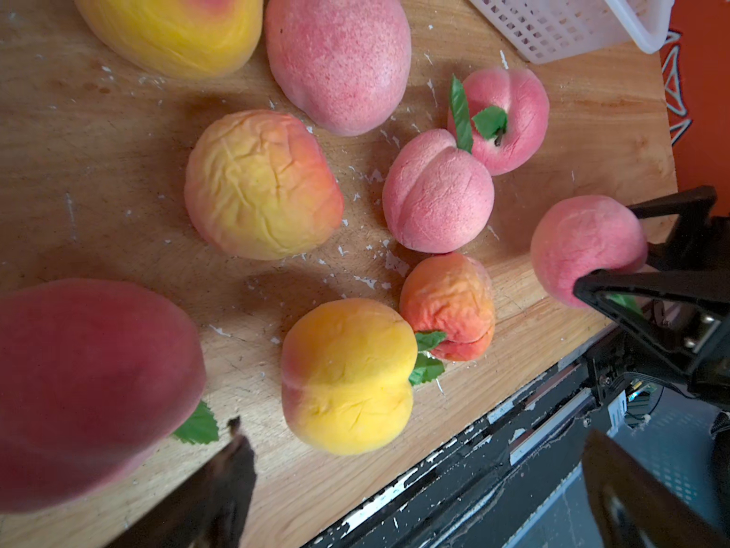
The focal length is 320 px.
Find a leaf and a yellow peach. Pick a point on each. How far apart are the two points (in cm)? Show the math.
Leaf: at (197, 431), depth ≈ 15.0 cm
Yellow peach: at (351, 347), depth ≈ 15.1 cm
Gap in the image plane ≈ 8.2 cm
Depth gap = 15.1 - 15.0 = 0.1 cm
Total distance = √(gap in the image plane² + depth gap²) = √(8.2² + 0.1²) = 8.2 cm
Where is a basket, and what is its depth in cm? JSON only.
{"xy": [554, 30], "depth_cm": 26.9}
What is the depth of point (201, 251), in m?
0.178
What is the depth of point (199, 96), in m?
0.179
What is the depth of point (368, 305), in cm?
17.3
